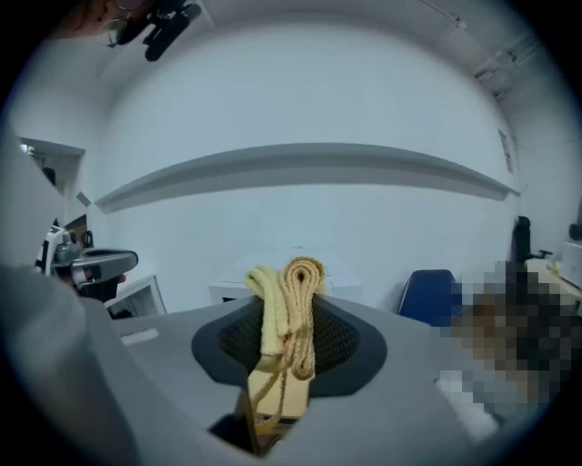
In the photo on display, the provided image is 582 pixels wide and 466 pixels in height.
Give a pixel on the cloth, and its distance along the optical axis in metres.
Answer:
(289, 305), 0.087 metres

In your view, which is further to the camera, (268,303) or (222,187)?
(222,187)

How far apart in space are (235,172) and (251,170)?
0.096 m

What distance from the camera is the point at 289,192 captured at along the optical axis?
0.728 m

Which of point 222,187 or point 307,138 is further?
point 222,187

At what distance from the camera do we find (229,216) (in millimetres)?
764

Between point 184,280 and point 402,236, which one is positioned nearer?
point 402,236

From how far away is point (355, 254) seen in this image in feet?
2.439

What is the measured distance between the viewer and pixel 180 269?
0.832m

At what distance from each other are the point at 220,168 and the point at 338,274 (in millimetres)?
836

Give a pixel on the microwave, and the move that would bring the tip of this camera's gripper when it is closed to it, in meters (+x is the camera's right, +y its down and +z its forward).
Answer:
(341, 285), offset (0.135, 0.088, 0.219)

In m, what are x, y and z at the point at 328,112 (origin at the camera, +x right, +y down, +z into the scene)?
(0.177, -0.555, 0.517)

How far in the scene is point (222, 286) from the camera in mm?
356

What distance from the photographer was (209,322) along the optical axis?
5.6 centimetres

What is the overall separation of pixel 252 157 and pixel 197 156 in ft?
0.949

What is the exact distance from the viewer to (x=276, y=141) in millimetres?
550

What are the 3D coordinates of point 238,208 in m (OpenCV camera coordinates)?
(-0.303, -0.123, 0.756)

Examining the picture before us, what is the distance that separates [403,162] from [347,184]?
421mm

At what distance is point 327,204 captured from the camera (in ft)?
2.370
